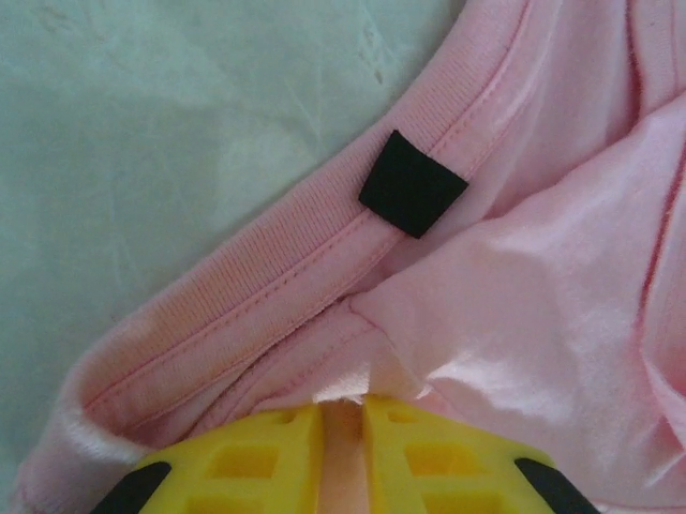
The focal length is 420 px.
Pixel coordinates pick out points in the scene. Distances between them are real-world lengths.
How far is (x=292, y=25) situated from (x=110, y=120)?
3.5 centimetres

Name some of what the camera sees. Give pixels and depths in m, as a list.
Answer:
- pink shirt (536, 289): 0.106 m

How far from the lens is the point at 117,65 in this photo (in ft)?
0.210

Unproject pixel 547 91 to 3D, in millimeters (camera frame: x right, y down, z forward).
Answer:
(51, -40, 100)

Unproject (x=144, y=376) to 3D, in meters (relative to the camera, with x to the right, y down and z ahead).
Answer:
(-0.033, 0.020, 0.072)

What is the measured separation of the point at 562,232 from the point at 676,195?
2.08 inches

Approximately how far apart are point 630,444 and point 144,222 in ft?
0.557

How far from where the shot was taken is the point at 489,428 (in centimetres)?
11.3

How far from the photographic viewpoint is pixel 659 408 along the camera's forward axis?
148 mm

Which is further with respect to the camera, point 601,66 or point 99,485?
point 601,66

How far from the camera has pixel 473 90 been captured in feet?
0.291

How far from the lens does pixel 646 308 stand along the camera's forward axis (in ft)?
0.439

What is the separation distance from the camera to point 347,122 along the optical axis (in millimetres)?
82

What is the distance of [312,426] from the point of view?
7.6 centimetres

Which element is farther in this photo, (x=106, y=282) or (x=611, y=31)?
(x=611, y=31)

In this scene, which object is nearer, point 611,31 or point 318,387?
point 318,387

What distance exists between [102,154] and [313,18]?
0.043 m

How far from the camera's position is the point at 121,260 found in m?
0.069
